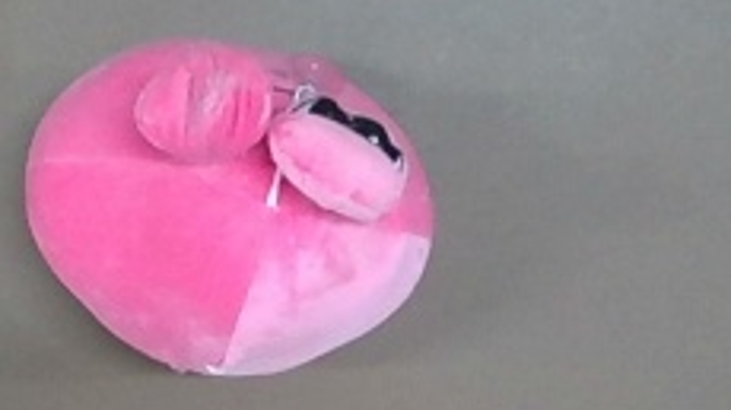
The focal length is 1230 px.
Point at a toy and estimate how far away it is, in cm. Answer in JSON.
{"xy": [224, 198], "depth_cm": 49.5}
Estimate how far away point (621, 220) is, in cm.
65.0
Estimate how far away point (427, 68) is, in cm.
63.5
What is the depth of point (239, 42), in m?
0.63
